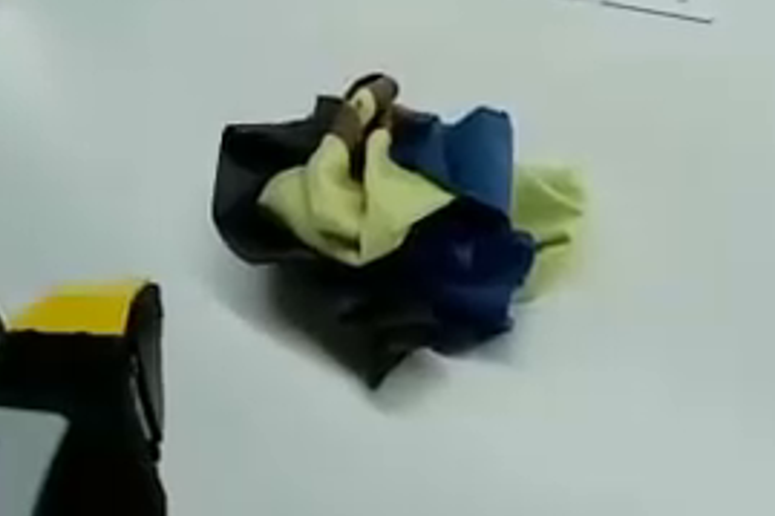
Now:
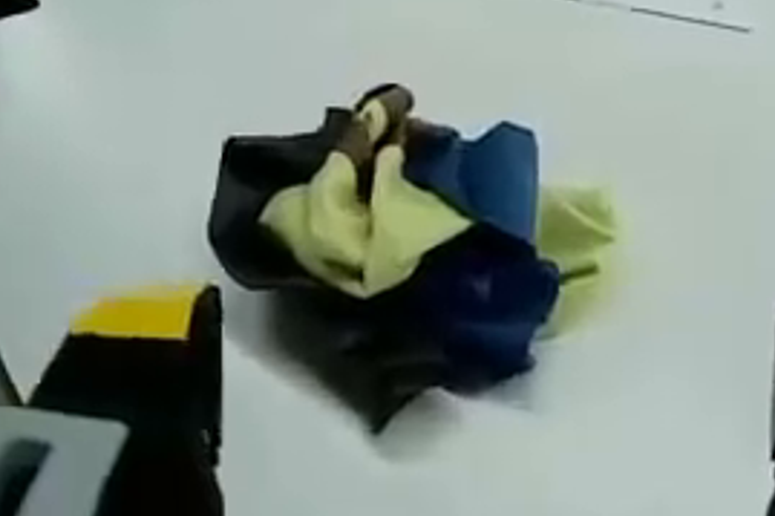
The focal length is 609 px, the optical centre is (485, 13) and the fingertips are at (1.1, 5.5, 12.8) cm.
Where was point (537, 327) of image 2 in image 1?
[514, 290]
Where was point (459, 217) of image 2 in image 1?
[443, 193]
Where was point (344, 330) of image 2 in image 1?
[341, 296]
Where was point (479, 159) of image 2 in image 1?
[459, 141]
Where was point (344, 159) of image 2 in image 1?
[338, 142]
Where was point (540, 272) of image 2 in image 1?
[514, 242]
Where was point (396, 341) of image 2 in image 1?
[390, 304]
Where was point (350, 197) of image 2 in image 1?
[344, 176]
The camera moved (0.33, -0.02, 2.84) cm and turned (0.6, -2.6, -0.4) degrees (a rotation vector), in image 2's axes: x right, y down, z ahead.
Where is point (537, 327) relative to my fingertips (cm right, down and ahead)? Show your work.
Match in image 1: (514, 290)
Lens distortion: too large to triangulate
Depth by eye ≈ 23.9 cm
Right of the camera ≈ 2.3 cm
Down from the camera ≈ 13.6 cm
Offset = (right, down, depth) − fingertips = (2.3, 13.6, 23.9) − (1.1, 5.5, 12.8) = (1.2, 8.1, 11.1) cm
Would the fingertips close on that exact spot? no
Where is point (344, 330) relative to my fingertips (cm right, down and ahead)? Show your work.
Match in image 1: (341, 296)
Lens distortion: too large to triangulate
Depth by eye ≈ 23.9 cm
Right of the camera ≈ -6.2 cm
Down from the camera ≈ 14.0 cm
Offset = (right, down, depth) − fingertips = (-6.2, 14.0, 23.9) − (1.1, 5.5, 12.8) = (-7.3, 8.5, 11.1) cm
Would the fingertips close on that exact spot? no
